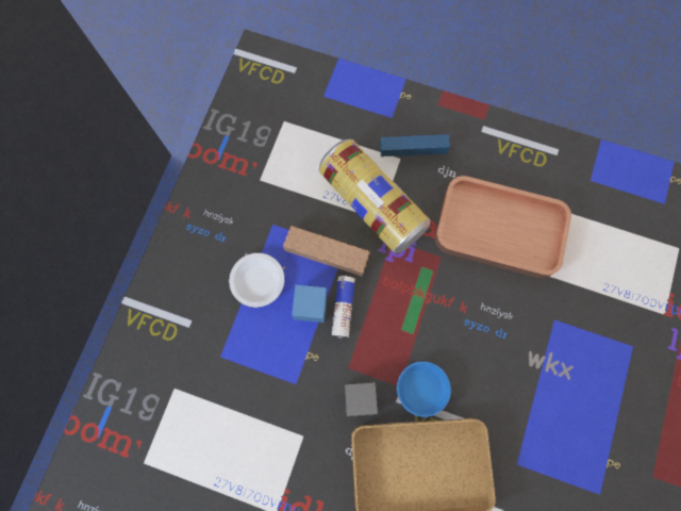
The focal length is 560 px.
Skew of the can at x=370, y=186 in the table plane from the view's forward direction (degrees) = 41°
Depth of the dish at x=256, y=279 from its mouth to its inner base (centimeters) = 0.9 cm
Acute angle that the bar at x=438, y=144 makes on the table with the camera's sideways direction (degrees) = 3°
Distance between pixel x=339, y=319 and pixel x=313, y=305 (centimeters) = 3.5 cm
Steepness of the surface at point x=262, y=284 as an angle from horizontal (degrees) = 0°
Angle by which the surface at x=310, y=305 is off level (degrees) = 0°
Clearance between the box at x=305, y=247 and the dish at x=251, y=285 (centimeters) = 1.6 cm
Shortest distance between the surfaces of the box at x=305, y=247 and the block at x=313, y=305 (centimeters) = 3.1 cm
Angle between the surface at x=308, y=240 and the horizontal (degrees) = 0°
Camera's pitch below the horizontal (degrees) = 76°
